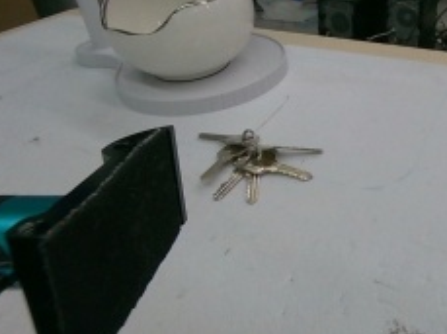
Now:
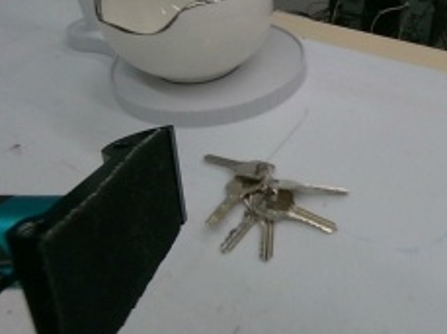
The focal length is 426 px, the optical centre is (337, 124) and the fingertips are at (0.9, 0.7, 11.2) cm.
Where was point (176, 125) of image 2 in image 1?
[175, 122]
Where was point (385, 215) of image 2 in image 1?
[354, 165]
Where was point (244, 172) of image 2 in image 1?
[233, 141]
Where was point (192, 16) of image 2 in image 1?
[182, 17]
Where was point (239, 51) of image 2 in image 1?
[226, 49]
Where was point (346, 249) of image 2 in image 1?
[320, 190]
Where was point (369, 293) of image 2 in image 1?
[339, 219]
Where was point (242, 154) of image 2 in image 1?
[231, 130]
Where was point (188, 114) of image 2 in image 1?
[183, 103]
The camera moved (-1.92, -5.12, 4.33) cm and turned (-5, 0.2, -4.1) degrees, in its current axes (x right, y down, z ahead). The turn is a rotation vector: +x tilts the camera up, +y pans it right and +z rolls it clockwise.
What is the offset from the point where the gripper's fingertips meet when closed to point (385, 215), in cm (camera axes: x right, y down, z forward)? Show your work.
In image 1: (354, 165)
Lens distortion: small
With the camera's turn undone = (354, 165) rotated by (5, -0.2, 4.1) degrees = (351, 129)
Parallax in y = 129 - 215 = -86 px
Pixels from centre = 129 - 124 = 5 px
Depth = (focal length * move down - pixels from centre * move ahead) / parallax = (426 * (-5.12) - 5 * 4.33) / (-86) = (-2181.12 - 21.65) / (-86) = -2202.77 / (-86) = 25.6 cm
Right of the camera = (x - centre x) * depth / focal length = (385 - 337) * 25.6 / 426 = 2.9 cm
Down from the camera = (y - centre y) * depth / focal length = (215 - 124) * 25.6 / 426 = 5.5 cm
From the fingertips = (right, down, depth) - fingertips = (2.9, 5.5, 25.6) - (0.9, 0.7, 11.2) = (2.0, 4.8, 14.4) cm
Between the fingers? no
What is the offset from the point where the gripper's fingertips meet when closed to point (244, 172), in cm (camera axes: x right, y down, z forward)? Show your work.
In image 1: (233, 141)
Lens distortion: small
With the camera's turn undone = (233, 141) rotated by (5, -0.2, 4.1) degrees = (232, 96)
Parallax in y = 96 - 172 = -76 px
Pixels from centre = 96 - 124 = -28 px
Depth = (focal length * move down - pixels from centre * move ahead) / parallax = (426 * (-5.12) - (-28) * 4.33) / (-76) = (-2181.12 - (-121.24)) / (-76) = -2059.88 / (-76) = 27.1 cm
Right of the camera = (x - centre x) * depth / focal length = (244 - 337) * 27.1 / 426 = -5.9 cm
Down from the camera = (y - centre y) * depth / focal length = (172 - 124) * 27.1 / 426 = 3.1 cm
From the fingertips = (right, down, depth) - fingertips = (-5.9, 3.1, 27.1) - (0.9, 0.7, 11.2) = (-6.8, 2.4, 15.9) cm
Between the fingers? no
